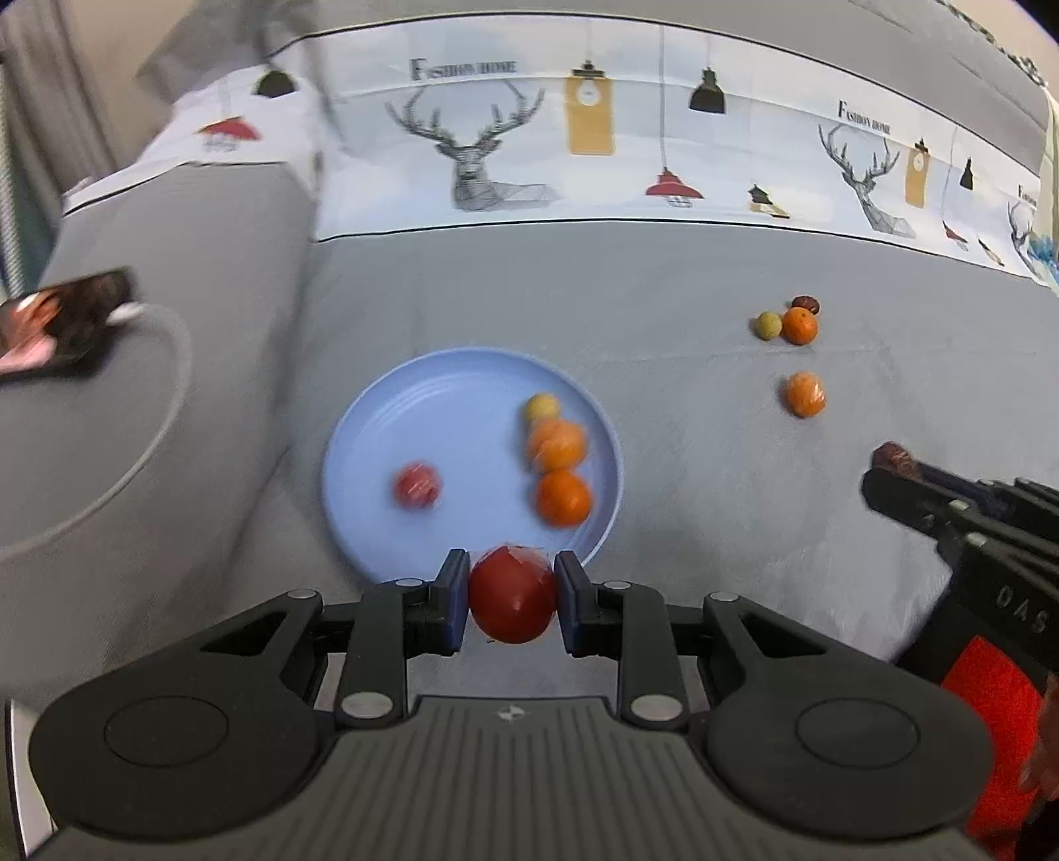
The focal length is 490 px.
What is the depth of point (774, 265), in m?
0.490
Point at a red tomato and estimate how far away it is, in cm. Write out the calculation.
Location: (511, 603)
Edge pixels: (512, 545), (512, 644)
Apparent span = 644 - 545 = 99 px
Actual span ≈ 2.8 cm
Distance from the camera = focal length × actual span / apparent span = 490 × 2.8 / 99 = 13.9 cm
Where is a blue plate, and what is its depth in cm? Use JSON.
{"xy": [371, 451], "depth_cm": 34.3}
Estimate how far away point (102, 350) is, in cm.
20.6
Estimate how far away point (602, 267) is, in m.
0.475
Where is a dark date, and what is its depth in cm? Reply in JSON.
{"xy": [807, 304], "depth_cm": 43.0}
